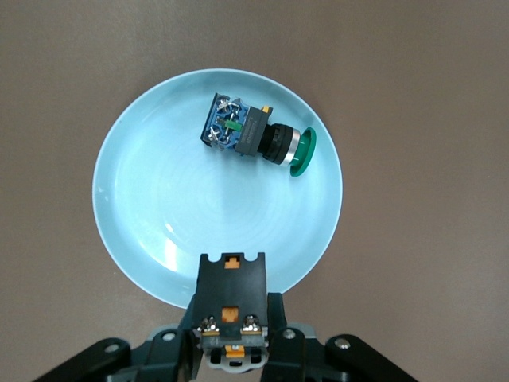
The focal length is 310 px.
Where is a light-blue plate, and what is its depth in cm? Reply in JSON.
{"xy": [176, 199], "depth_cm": 23.8}
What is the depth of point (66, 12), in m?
0.202
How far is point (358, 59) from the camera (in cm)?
24.3
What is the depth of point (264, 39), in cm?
22.8
